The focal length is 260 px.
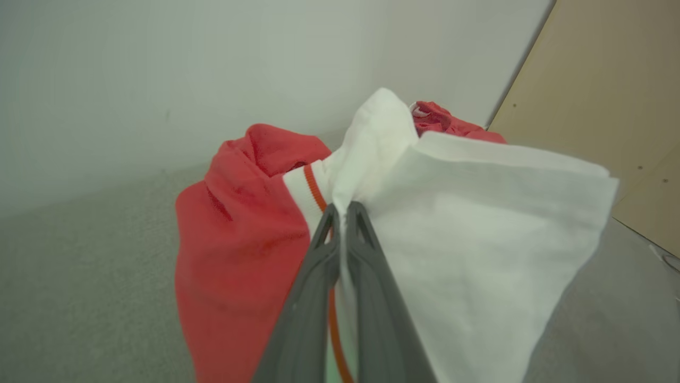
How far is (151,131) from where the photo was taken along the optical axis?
373 millimetres

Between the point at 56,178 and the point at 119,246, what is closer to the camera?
the point at 119,246

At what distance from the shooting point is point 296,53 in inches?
17.75

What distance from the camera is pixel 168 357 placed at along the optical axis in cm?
15.0

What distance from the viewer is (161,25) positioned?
0.31 metres

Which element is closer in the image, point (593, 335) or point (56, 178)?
point (593, 335)

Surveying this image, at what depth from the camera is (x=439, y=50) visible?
2.325 feet

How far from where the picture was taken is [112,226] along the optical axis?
0.21m

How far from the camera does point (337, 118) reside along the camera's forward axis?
60.5cm

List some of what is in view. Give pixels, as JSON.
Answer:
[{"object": "tan panel", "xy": [610, 106]}, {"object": "white cloth", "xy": [478, 223]}, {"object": "red cloth", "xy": [238, 228]}]

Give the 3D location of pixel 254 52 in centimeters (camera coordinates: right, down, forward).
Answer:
(-13.8, -24.0, 40.5)

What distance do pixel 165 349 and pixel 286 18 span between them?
0.46 metres

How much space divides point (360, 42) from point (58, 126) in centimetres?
51.4

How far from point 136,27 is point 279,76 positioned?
8.37 inches

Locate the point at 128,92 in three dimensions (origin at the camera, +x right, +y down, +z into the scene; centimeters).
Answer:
(-28.4, -14.6, 32.9)

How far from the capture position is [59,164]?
0.32 meters

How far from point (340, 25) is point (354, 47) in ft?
0.19

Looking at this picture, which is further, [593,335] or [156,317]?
[593,335]
